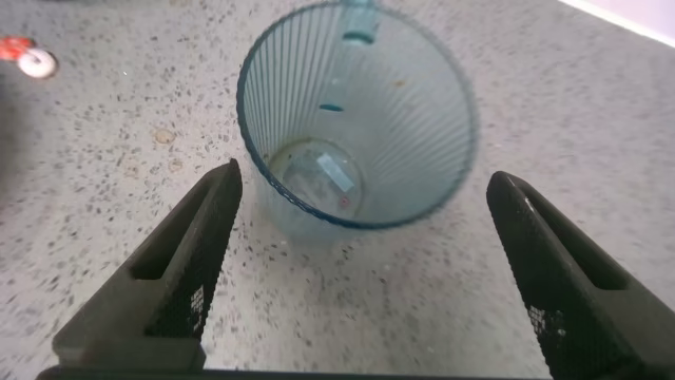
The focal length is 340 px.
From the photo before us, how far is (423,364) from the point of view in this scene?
205 mm

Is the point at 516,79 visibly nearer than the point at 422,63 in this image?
No

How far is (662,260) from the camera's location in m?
0.268

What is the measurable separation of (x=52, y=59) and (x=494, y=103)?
0.980ft

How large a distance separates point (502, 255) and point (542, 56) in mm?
183

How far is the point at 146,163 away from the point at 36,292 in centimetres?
8.3

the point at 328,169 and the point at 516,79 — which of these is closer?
the point at 328,169

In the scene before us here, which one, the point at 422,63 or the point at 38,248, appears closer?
the point at 422,63

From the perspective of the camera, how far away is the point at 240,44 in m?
0.231

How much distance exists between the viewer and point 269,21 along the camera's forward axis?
241mm

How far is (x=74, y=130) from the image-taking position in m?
0.193

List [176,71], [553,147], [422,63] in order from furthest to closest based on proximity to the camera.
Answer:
[553,147], [176,71], [422,63]

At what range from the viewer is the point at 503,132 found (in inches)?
10.35

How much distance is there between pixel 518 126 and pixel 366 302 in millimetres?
183

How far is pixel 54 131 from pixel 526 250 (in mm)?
238

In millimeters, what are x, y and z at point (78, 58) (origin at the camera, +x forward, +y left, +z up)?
(203, 154, 81)

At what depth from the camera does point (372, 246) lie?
21.6 centimetres

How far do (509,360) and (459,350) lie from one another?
3.7cm

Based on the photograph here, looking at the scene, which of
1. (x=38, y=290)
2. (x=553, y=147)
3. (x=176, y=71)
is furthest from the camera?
(x=553, y=147)

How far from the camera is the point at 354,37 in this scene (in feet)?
0.472

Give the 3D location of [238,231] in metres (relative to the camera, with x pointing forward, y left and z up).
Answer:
(0.200, 0.056, -0.022)

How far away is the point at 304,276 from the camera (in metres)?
0.202

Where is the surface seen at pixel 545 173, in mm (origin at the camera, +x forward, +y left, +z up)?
(262, -163, 16)
